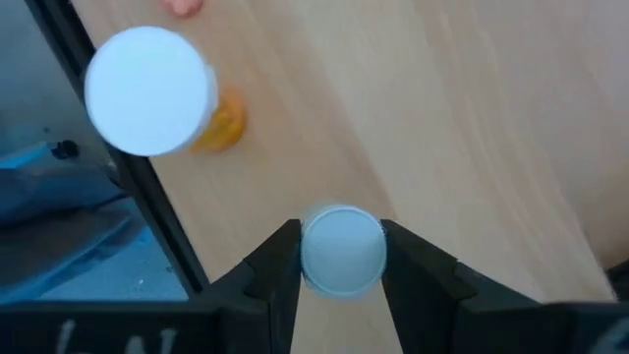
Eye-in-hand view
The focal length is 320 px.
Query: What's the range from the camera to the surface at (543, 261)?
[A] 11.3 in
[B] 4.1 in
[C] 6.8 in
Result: [C] 6.8 in
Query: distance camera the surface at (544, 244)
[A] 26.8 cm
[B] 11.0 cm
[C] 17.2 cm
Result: [C] 17.2 cm
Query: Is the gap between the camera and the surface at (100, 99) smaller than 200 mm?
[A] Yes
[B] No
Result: [A] Yes
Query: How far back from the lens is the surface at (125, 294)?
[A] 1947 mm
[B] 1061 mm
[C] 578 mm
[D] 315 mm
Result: [B] 1061 mm
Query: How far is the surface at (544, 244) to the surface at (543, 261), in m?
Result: 0.009 m
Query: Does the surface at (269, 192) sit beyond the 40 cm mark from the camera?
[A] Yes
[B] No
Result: [B] No
